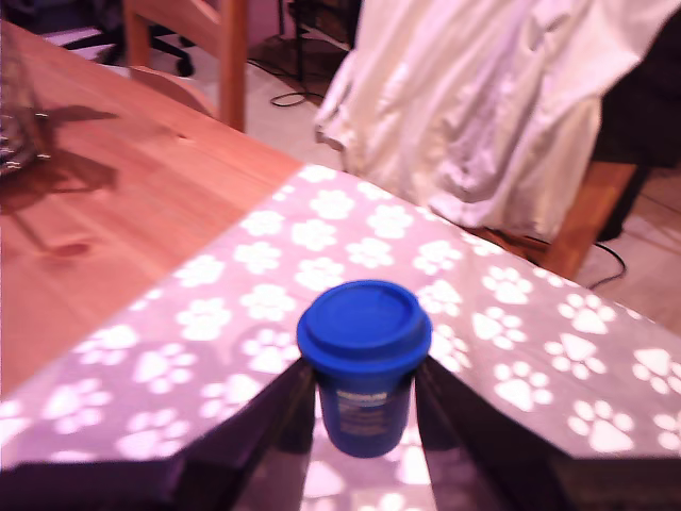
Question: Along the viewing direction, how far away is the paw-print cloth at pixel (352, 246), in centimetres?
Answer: Roughly 36.0 centimetres

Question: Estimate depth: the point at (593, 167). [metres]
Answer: Roughly 0.424 metres

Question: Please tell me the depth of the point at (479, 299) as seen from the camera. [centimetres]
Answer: Roughly 32.5 centimetres

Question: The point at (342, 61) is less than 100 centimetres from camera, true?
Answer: No

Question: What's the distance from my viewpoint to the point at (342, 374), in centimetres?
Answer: Roughly 10.8 centimetres

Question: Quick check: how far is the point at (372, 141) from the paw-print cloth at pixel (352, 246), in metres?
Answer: Roughly 0.243 metres

